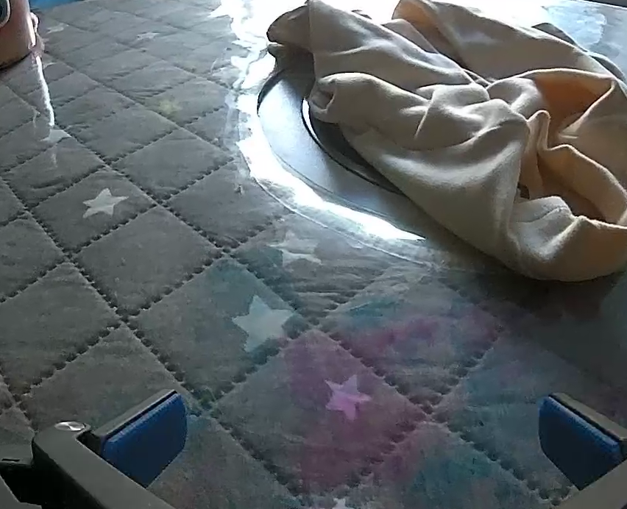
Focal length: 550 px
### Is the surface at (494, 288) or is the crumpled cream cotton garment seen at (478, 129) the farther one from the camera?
crumpled cream cotton garment seen at (478, 129)

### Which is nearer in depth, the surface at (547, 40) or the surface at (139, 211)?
surface at (139, 211)

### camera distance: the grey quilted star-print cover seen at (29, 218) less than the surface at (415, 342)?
no

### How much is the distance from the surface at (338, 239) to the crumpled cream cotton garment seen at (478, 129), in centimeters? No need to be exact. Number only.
9

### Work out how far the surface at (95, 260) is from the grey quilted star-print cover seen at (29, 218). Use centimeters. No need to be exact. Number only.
6

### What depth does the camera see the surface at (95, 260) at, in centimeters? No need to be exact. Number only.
23

